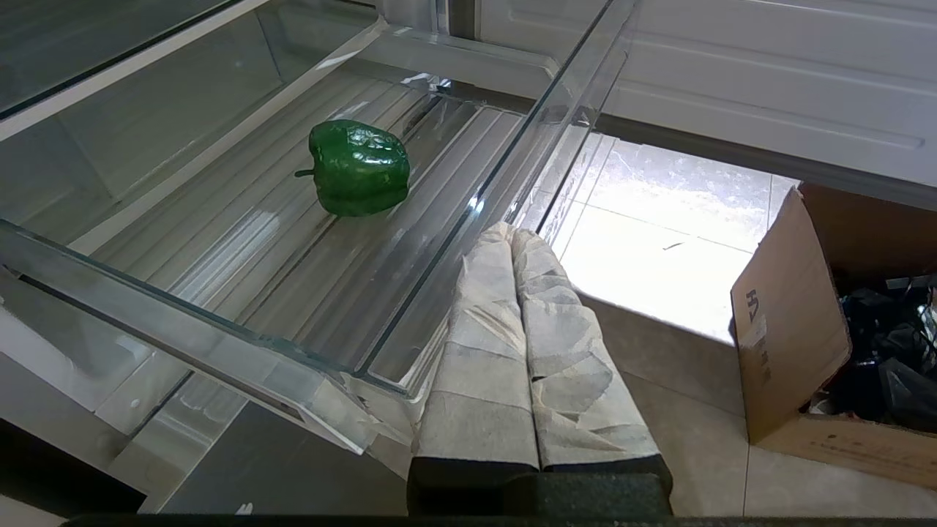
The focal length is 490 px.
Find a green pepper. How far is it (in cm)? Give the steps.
Pixel: (359, 173)
Edges: (311, 155), (407, 189)
Span in the image = sqrt((407 - 311)**2 + (189 - 155)**2) = 102 px
True span ~ 8.2 cm
Depth = focal length * true span / span in the image = 490 * 8.2 / 102 = 39.4 cm
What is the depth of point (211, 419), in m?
0.379
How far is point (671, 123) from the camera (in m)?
0.553
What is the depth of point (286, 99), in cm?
49.1
